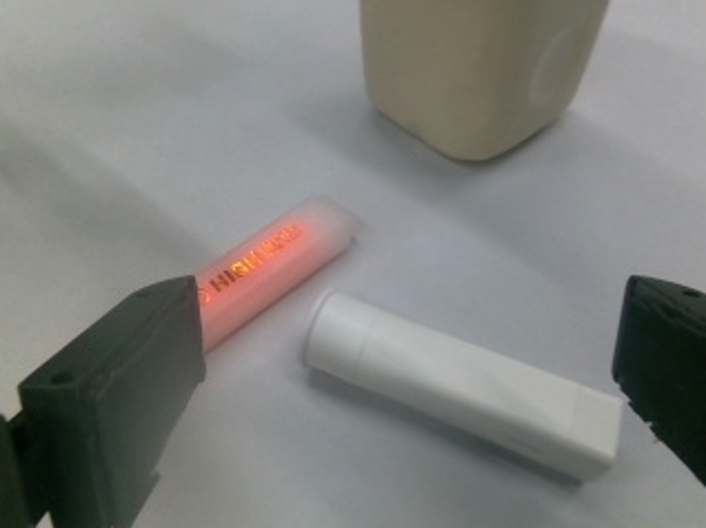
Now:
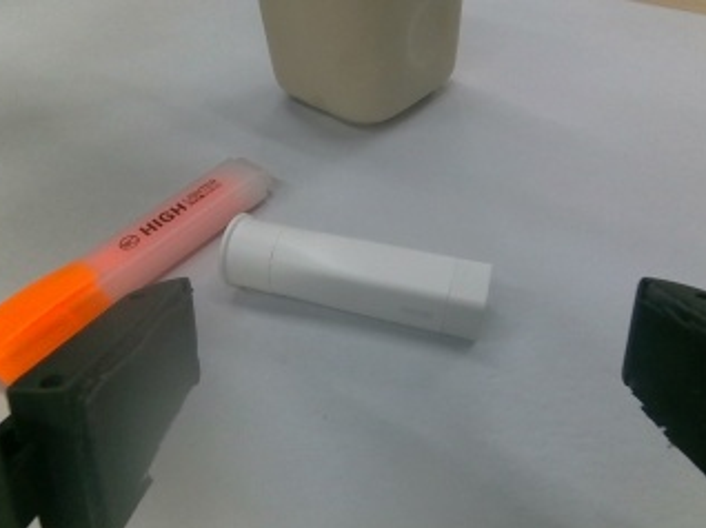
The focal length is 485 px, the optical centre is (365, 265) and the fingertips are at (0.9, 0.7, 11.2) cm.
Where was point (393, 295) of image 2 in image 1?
[500, 422]
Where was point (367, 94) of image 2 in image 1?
[474, 130]
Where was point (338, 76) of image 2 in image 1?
[444, 108]
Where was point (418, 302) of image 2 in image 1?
[529, 436]
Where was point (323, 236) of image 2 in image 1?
[420, 329]
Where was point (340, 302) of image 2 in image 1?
[433, 411]
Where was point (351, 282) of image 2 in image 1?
[451, 397]
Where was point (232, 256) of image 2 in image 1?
[316, 338]
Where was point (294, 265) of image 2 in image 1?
[387, 367]
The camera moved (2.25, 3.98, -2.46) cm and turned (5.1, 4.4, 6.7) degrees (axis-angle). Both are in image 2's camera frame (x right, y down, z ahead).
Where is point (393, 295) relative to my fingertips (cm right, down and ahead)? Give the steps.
Same point in image 1: (500, 422)
Lens distortion: small
Without the rotation = (500, 422) rotated by (-5.1, -4.4, -6.7) degrees = (484, 452)
Shift in y = 452 − 295 = 157 px
Pixels from centre = 452 − 265 = 187 px
Depth = (focal length × move down − pixels from centre × move ahead) / shift = (485 × 3.98 − 187 × (-2.46)) / 157 = (1930.3 − (-460.02)) / 157 = 2390.32 / 157 = 15.2 cm
Right of the camera = (x − centre x) × depth / focal length = (393 − 365) × 15.2 / 485 = 0.9 cm
Down from the camera = (y − centre y) × depth / focal length = (295 − 265) × 15.2 / 485 = 0.9 cm
From the fingertips = (right, down, depth) − fingertips = (0.9, 0.9, 15.2) − (0.9, 0.7, 11.2) = (0.0, 0.2, 4.0) cm
Would the fingertips close on that exact spot? no
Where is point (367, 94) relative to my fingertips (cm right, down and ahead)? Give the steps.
Same point in image 1: (474, 130)
Lens distortion: small
Without the rotation = (474, 130) rotated by (-5.1, -4.4, -6.7) degrees = (420, 168)
Shift in y = 168 − 94 = 74 px
Pixels from centre = 168 − 265 = -97 px
Depth = (focal length × move down − pixels from centre × move ahead) / shift = (485 × 3.98 − (-97) × (-2.46)) / 74 = (1930.3 − 238.62) / 74 = 1691.68 / 74 = 22.9 cm
Right of the camera = (x − centre x) × depth / focal length = (367 − 365) × 22.9 / 485 = 0.1 cm
Down from the camera = (y − centre y) × depth / focal length = (94 − 265) × 22.9 / 485 = -8.1 cm
From the fingertips = (right, down, depth) − fingertips = (0.1, -8.1, 22.9) − (0.9, 0.7, 11.2) = (-0.8, -8.8, 11.7) cm
Would the fingertips close on that exact spot? no
